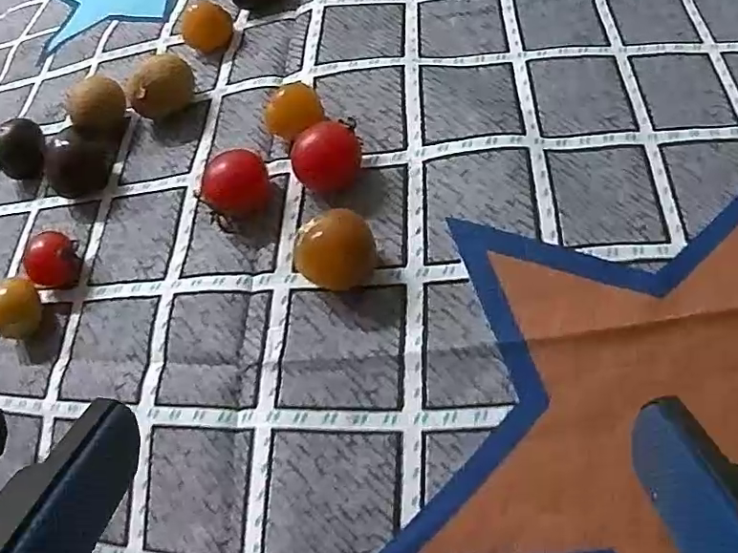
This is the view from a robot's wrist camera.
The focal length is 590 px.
If the red fruit at pixel (326, 156) started tipping sideways toward the red tomato at pixel (54, 263), which side of the red fruit at pixel (326, 156), right or left as the camera sees it, would need a brace?
left
If fog creeps into the image from the top edge, which of the red tomato at pixel (54, 263) or the red fruit at pixel (326, 156) is swallowed first?
the red fruit
If the camera were pointing due south, would the red tomato at pixel (54, 263) be east or west of the red fruit at pixel (326, 156)?
east
